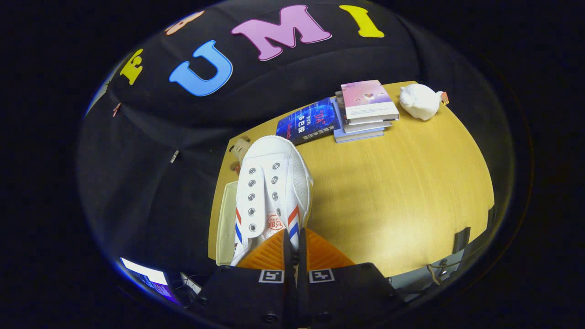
At what distance from the camera does the cream-white storage box located at (226,220) appear in cm? Round it. Tell me briefly.
Its depth is about 35 cm.
So how far away from us is the white canvas shoe located at (272,182) in this picture in cm? Round it. Tell me briefly.
15 cm, roughly.
Along the viewing direction, how far away is the blue book located at (308,120) in cm? Round it. Tell me briefly.
It's roughly 53 cm from the lens.
Distance of the wooden table located at (392,192) from camera < 70 cm?
yep
Would you say pixel (412,118) sits under 70 cm away from the camera?
yep
Compute the norm of the vector from pixel (412,118) to the wooden table located at (392,192). Answer in cm. Round it. Tell me briefly.
About 33 cm apart.
Is the camera more than 100 cm away from pixel (211,247)?
nope
